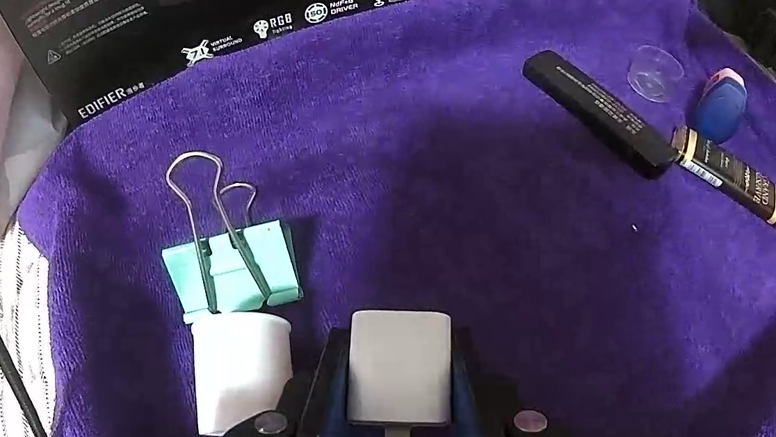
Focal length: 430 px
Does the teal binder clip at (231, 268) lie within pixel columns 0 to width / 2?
Yes.
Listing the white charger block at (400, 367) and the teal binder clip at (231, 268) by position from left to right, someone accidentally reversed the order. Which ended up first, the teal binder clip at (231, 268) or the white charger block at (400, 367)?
The white charger block.
